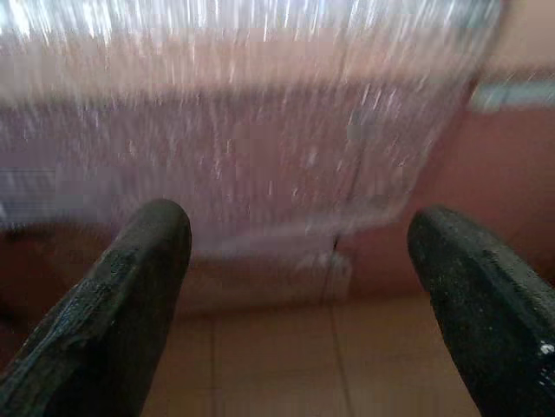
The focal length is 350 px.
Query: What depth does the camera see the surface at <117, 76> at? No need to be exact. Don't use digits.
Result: Twenty-one centimetres
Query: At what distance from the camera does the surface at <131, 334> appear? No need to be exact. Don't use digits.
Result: Six centimetres
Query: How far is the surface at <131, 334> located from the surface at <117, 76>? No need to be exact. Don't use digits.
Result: Nineteen centimetres
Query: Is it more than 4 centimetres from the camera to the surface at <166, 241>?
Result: Yes
